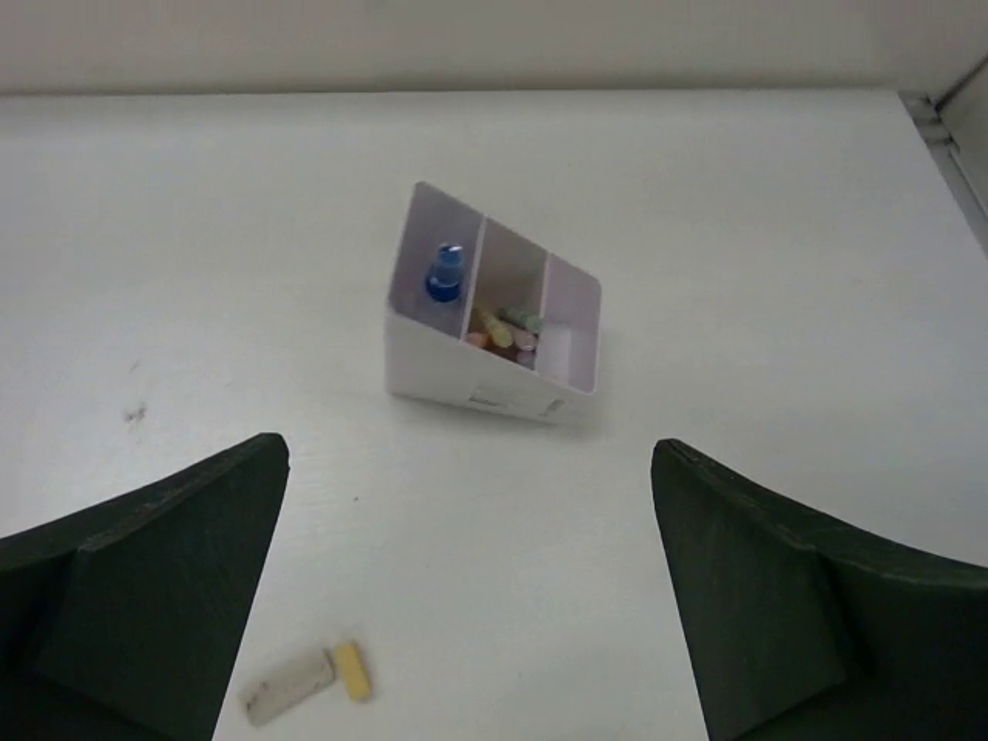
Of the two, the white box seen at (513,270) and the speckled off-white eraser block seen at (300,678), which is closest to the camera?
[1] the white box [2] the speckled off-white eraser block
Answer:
2
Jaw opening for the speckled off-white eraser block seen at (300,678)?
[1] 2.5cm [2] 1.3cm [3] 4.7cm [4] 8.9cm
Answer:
1
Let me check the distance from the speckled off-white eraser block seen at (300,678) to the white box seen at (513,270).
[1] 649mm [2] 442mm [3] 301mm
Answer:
3
